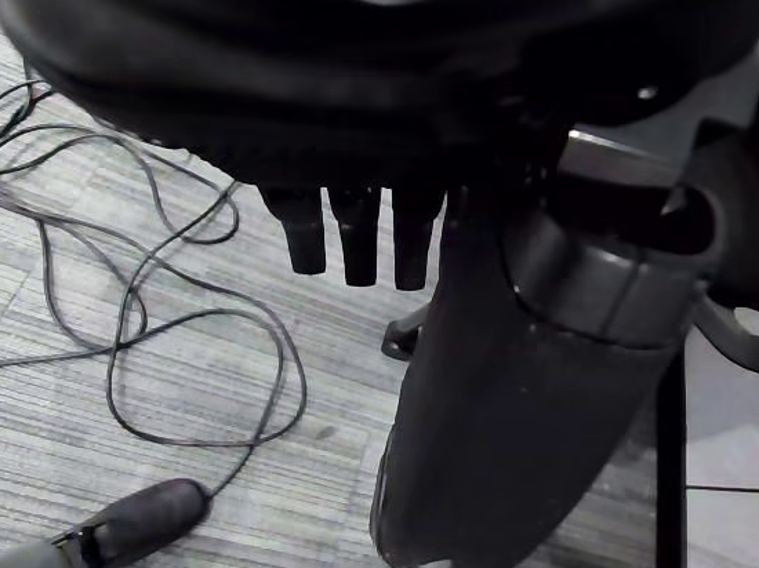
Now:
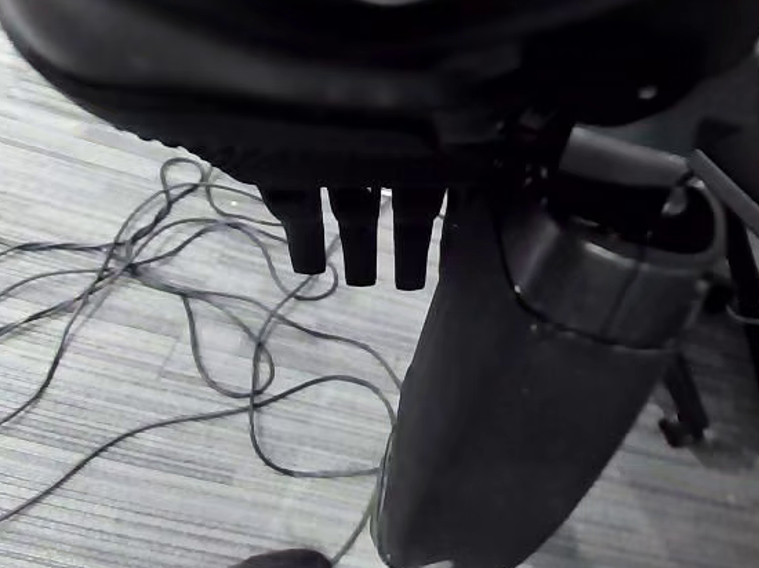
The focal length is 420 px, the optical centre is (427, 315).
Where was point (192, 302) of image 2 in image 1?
[50, 230]
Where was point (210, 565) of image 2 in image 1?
[49, 530]
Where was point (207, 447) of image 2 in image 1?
[55, 403]
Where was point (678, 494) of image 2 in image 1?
hidden
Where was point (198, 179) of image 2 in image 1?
hidden
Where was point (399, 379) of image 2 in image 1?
[295, 346]
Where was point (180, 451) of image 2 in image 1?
[21, 405]
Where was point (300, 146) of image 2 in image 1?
on the gripper
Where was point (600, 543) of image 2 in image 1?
hidden
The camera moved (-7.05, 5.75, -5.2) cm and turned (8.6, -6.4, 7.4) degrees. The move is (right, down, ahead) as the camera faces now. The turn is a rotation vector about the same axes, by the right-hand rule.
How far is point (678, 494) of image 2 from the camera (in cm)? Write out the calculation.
Match in image 1: hidden, so can't triangulate
Estimated depth: about 73.4 cm
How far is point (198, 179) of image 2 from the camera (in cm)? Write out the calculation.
Match in image 1: hidden, so can't triangulate
Estimated depth: about 78.4 cm
